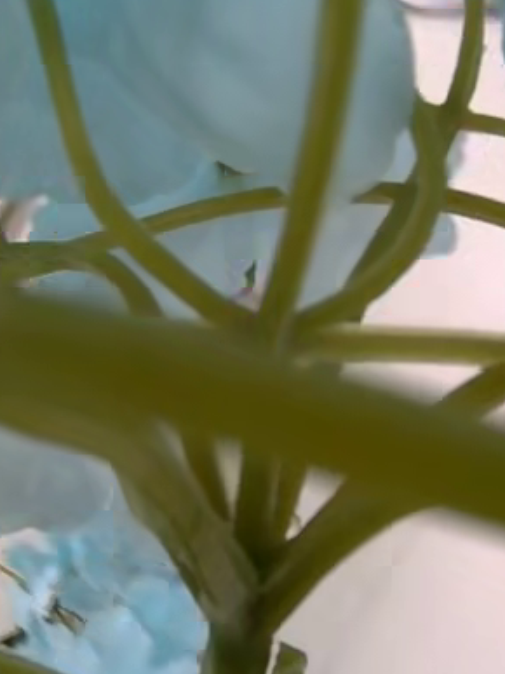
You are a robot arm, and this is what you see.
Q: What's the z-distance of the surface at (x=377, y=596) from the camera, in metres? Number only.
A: 0.311
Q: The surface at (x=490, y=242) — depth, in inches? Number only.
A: 14.0
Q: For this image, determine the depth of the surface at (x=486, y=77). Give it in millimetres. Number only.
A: 396
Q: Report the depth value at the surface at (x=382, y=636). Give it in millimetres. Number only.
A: 302
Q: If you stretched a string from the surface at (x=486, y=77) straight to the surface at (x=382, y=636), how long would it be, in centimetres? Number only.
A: 29.7
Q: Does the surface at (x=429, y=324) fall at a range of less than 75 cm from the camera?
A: Yes.
